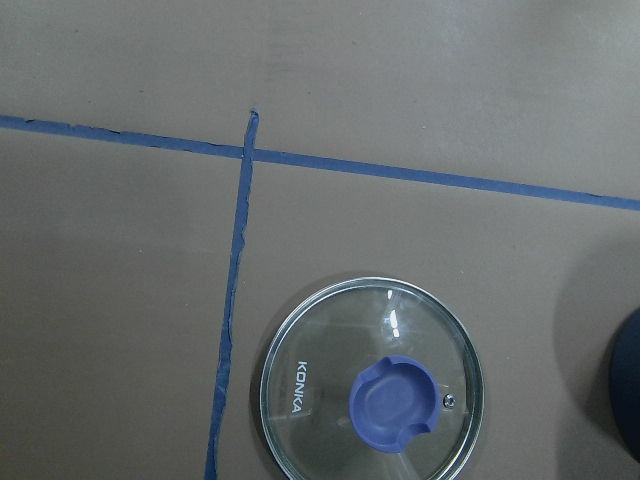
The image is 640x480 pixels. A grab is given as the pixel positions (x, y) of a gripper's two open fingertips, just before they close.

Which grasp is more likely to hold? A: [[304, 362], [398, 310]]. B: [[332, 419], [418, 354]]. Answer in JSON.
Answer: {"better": "B", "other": "misses"}

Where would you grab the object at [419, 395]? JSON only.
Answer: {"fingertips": [[351, 449], [410, 344]]}

